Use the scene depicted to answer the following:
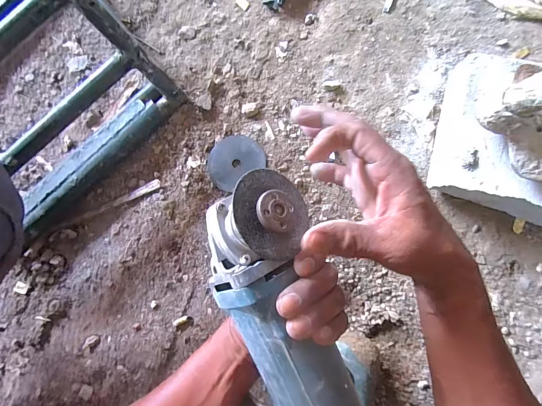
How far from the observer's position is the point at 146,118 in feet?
1.884

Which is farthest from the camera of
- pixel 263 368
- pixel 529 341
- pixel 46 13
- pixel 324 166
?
pixel 529 341

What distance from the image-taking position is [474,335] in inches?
8.85

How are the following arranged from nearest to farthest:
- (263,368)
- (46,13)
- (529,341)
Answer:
(263,368) < (46,13) < (529,341)

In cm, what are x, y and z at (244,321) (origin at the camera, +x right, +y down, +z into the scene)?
(-1.8, 8.6, 24.0)

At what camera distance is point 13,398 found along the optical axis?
1.992 feet

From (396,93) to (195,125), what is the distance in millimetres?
361

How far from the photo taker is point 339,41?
1.822ft

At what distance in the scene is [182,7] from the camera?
0.606 meters

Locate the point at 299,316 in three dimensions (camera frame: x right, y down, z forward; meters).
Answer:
(0.021, 0.079, 0.229)

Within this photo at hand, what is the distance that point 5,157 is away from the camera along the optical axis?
49.8 cm

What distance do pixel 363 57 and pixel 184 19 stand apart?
33.8 centimetres

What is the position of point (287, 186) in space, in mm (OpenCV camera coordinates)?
(14, -13, 245)

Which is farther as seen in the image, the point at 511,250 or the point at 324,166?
the point at 511,250

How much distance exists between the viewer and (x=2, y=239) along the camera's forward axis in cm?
40.6

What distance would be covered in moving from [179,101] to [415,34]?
1.423 feet

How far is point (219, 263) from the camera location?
0.245 m

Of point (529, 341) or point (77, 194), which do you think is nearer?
point (529, 341)

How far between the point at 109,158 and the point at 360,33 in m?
0.493

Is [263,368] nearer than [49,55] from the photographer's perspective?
Yes

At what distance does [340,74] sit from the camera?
555 millimetres

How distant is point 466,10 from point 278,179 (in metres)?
0.538

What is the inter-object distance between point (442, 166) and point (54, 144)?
684 mm
